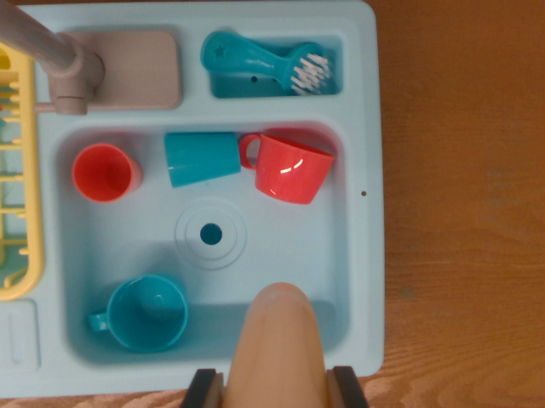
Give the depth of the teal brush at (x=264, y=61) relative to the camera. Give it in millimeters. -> ~362 mm
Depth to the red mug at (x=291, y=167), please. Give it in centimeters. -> ~37.2 cm
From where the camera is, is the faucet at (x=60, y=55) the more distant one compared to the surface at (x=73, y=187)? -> no
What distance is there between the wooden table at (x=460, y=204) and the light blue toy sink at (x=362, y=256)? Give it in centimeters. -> ~15.0 cm
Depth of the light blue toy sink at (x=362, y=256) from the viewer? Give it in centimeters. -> ~36.6 cm
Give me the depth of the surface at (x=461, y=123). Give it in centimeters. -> ~46.0 cm
